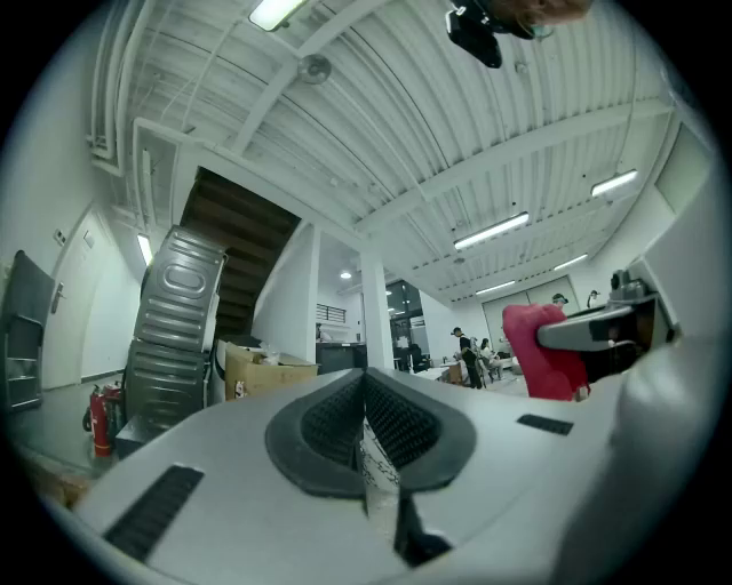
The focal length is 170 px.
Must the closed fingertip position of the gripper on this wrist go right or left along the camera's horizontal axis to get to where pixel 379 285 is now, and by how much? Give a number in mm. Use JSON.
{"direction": "right", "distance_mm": 208}

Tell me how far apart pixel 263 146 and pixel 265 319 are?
2.135 m

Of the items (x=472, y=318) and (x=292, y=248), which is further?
(x=472, y=318)

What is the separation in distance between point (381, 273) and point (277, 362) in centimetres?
175.7

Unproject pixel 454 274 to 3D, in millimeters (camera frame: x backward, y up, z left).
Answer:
(-4120, 330, -2361)

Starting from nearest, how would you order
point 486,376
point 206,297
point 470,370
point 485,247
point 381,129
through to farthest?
1. point 206,297
2. point 381,129
3. point 485,247
4. point 470,370
5. point 486,376

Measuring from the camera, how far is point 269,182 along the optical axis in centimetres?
135.5

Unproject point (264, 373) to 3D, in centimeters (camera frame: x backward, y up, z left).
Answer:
(-90.8, -52.6, 60.1)

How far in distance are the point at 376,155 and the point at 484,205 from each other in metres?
1.728

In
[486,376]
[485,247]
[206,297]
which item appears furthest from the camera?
[486,376]

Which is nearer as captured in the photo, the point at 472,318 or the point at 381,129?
the point at 381,129

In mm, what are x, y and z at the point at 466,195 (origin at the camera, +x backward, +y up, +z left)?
(-1938, 1226, -1376)

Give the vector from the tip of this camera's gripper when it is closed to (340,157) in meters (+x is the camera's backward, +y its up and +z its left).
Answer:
(-1.353, 1.353, 0.232)

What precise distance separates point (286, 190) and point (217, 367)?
2030 millimetres

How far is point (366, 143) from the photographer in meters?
1.353

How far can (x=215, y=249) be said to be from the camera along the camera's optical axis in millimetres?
1073

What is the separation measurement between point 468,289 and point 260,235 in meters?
5.387

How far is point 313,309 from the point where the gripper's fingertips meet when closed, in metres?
1.598

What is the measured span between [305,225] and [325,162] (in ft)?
2.895

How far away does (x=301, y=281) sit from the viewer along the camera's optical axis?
1817 millimetres

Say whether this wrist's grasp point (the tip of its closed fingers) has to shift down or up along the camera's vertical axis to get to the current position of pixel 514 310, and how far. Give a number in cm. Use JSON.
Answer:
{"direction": "up", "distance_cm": 2.5}

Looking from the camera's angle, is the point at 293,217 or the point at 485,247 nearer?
the point at 293,217

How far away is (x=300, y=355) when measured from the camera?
1487 millimetres

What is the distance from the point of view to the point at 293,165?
4.789ft

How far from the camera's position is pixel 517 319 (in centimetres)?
16.1

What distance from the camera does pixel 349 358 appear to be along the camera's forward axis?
1.896m

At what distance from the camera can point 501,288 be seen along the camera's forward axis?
4.377m
